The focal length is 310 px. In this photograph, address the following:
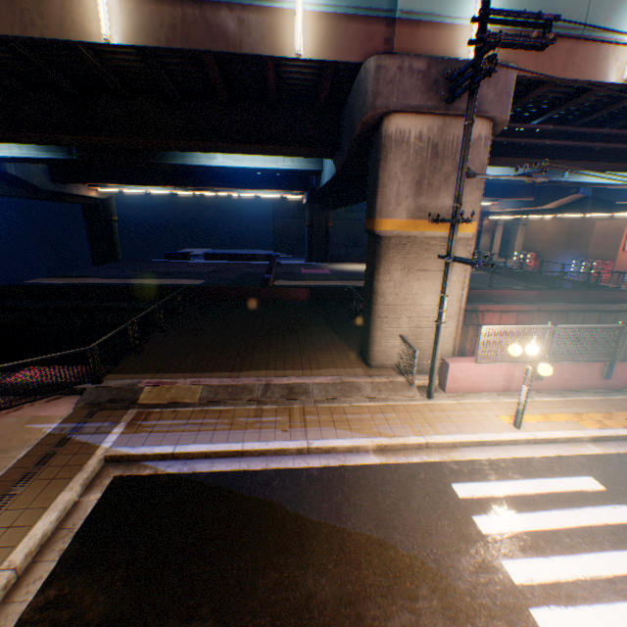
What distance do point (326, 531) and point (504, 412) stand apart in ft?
20.1

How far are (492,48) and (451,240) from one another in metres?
3.88

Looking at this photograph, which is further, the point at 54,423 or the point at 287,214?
the point at 287,214

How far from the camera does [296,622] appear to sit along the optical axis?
13.7ft

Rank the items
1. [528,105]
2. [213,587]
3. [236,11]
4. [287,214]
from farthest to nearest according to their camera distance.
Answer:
[287,214], [528,105], [236,11], [213,587]

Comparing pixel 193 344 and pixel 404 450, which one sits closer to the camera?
pixel 404 450

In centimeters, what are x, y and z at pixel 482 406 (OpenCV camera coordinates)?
(486, 266, 902)

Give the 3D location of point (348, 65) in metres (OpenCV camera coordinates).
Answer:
(1.00, -7.13, 9.00)

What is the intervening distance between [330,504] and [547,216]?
120 feet

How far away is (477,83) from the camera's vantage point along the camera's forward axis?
6.83 metres

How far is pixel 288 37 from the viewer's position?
28.2 ft

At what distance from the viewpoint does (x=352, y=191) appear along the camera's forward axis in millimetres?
16859

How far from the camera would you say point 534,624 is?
13.8 feet

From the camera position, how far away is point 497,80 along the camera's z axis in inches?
339

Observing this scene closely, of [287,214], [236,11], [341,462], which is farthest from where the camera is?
[287,214]

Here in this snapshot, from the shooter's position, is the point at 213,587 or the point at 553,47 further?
the point at 553,47

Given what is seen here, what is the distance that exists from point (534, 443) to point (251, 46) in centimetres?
1274

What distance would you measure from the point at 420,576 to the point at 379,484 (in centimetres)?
177

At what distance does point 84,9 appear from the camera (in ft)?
26.4

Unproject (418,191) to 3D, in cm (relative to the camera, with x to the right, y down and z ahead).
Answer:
(312, -362, 930)

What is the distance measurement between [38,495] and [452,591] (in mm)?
7176

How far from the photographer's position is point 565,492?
6375mm

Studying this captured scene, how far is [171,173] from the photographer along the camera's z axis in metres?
27.1
